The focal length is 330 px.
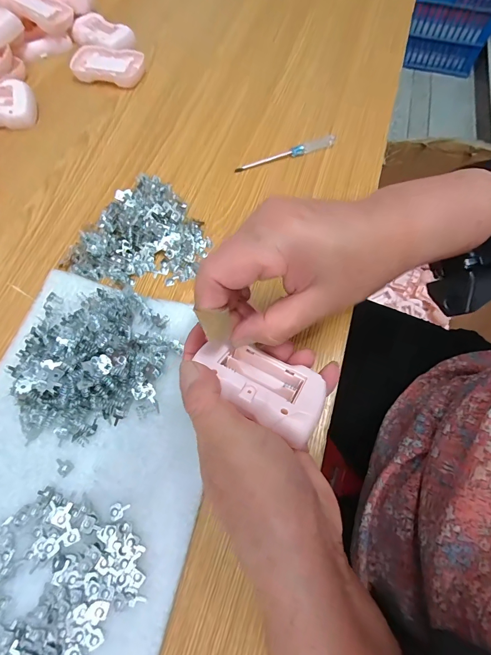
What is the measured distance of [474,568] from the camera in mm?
213

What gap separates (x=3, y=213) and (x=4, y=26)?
26.0 cm

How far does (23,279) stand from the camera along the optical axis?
0.31 metres

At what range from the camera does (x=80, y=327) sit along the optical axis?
0.861 ft

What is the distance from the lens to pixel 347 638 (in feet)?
0.48

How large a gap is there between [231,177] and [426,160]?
0.78 metres

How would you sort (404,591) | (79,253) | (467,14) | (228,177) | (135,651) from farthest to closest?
(467,14), (228,177), (79,253), (404,591), (135,651)

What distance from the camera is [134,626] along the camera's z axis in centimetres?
20.6

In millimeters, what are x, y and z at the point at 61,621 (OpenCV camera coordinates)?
(-114, 182, 205)

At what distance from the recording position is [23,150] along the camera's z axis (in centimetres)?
38.1

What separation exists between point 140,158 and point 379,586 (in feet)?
1.61

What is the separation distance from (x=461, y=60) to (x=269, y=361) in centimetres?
222.1

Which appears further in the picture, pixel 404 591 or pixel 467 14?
pixel 467 14

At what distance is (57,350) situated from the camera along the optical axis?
0.839 ft

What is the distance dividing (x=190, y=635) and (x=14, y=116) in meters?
0.52

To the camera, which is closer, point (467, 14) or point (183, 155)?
point (183, 155)

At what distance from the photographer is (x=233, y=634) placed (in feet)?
0.70

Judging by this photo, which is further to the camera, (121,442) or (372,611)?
(121,442)

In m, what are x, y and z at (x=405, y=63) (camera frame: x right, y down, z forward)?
(0.818, -1.348, 1.691)

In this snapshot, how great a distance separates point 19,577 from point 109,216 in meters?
0.30

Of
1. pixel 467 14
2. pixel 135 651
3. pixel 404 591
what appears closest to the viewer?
pixel 135 651

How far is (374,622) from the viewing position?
0.17 metres

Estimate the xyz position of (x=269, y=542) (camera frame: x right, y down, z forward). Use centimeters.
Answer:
(1.0, 9.4, 14.5)
